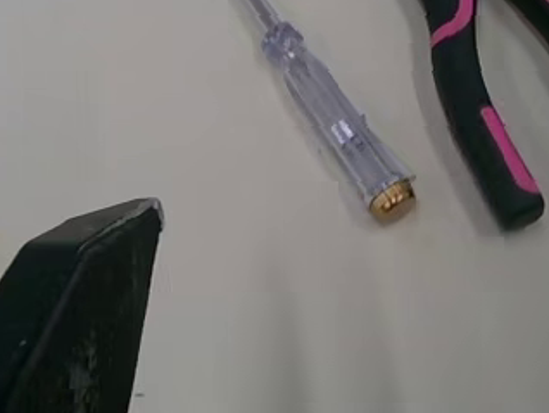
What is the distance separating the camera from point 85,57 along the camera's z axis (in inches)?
8.39

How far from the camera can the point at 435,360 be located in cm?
16.9

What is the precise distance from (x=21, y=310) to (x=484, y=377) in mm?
128

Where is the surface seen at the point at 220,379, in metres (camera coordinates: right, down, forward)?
(-0.013, 0.042, 0.172)

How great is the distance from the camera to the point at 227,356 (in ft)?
0.57

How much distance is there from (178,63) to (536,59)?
10.9 cm

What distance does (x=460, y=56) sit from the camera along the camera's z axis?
0.611 feet

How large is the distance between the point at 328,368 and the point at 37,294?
0.11 metres

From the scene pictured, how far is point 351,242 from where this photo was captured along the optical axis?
7.18 inches

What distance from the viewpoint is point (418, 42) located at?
20.4 centimetres

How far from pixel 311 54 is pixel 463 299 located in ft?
0.28

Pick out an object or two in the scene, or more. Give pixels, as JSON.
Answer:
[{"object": "slim clear-handled screwdriver", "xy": [306, 76]}]

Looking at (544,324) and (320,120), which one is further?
(320,120)

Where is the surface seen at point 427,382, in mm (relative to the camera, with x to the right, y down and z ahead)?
(38, 43, 167)

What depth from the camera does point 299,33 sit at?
209 millimetres

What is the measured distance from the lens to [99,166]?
7.80 inches

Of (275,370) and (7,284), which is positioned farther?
(275,370)

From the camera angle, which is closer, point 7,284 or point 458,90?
point 7,284
